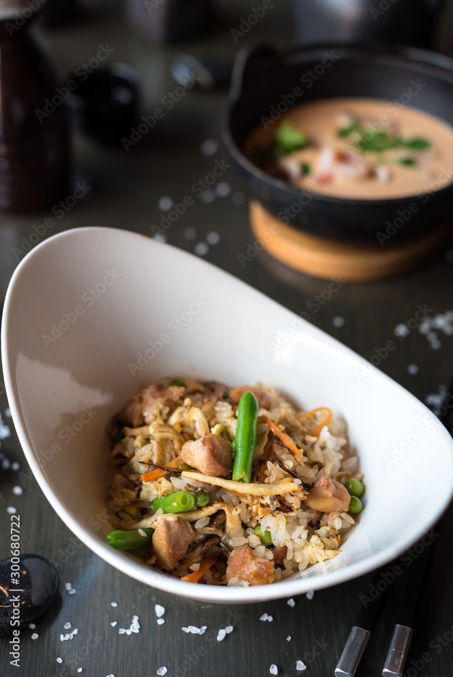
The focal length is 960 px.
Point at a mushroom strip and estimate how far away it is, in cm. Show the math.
Location: (243, 485)
Edge pixels: (181, 474), (299, 488)
Size in pixels = √((299 − 181)² + (488 − 474)²) = 119 px
Real size ≈ 4.9 cm
Depth = focal length × real size / size in pixels = 960 × 4.9 / 119 = 39.5 cm
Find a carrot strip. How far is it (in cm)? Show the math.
Location: (162, 472)
Edge pixels: (142, 481), (182, 460)
Size in pixels = √((182 − 142)² + (481 − 460)²) = 45 px
Real size ≈ 2.0 cm
Depth = focal length × real size / size in pixels = 960 × 2.0 / 45 = 42.7 cm
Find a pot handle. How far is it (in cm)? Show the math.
Location: (249, 66)
Edge pixels: (230, 98), (268, 45)
Size in pixels = √((268 − 230)² + (98 − 45)²) = 65 px
Real size ≈ 4.2 cm
Depth = focal length × real size / size in pixels = 960 × 4.2 / 65 = 62.0 cm
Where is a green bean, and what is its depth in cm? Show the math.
Location: (245, 437)
Edge pixels: (241, 481), (249, 390)
Size in pixels = √((249 − 241)² + (481 − 390)²) = 91 px
Real size ≈ 3.9 cm
Depth = focal length × real size / size in pixels = 960 × 3.9 / 91 = 41.1 cm
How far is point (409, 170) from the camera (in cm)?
62.2
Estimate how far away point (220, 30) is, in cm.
84.9
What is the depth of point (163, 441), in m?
0.422
